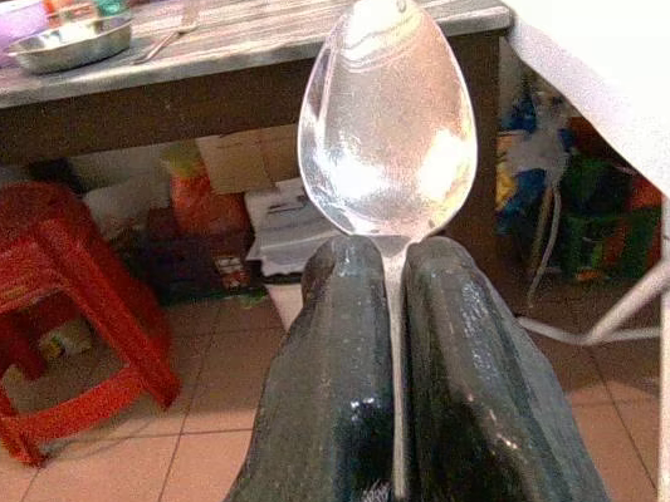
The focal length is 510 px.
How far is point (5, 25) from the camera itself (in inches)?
25.64

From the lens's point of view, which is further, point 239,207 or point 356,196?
point 239,207

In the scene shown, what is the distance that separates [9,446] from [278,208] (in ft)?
2.324

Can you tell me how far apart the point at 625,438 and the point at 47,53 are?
102.3cm

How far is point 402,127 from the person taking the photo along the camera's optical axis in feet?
0.378

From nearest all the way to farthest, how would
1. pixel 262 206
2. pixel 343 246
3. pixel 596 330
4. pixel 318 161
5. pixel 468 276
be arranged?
pixel 468 276 < pixel 343 246 < pixel 318 161 < pixel 596 330 < pixel 262 206

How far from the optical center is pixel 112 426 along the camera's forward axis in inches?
43.58

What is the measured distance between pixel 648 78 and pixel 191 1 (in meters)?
0.800

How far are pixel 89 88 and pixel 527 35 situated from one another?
0.458 metres

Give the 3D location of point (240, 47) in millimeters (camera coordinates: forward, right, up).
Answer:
(552, -101, 218)

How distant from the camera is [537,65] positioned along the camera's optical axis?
0.462 meters

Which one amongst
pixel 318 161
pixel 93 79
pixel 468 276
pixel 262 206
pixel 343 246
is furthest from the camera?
pixel 262 206

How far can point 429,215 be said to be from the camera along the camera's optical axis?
113 mm

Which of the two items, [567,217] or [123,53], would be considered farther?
[567,217]

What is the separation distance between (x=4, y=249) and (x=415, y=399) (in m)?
0.953

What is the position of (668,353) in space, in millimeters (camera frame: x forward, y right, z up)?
(693, 459, -141)

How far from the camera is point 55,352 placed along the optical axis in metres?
1.295

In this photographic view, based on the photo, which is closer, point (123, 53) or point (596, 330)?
point (123, 53)

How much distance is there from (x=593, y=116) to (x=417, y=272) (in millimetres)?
336

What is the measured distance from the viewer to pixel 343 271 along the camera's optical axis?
0.082 m

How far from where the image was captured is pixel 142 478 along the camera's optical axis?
0.985m

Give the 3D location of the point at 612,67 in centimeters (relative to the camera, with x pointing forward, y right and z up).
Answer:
(32.9, 18.1, 12.0)

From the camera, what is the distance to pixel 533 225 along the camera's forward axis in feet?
3.422
